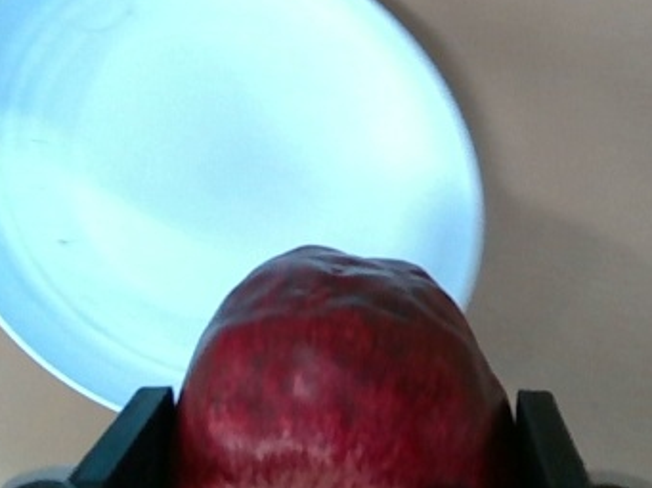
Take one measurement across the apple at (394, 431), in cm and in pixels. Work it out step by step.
Physical span ≈ 6.2 cm
Opposite edges: (174, 431), (515, 431)
Apparent span = 515 − 174 = 341 px
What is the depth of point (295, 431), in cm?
11.8
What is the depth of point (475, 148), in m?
0.262
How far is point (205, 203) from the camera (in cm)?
27.7
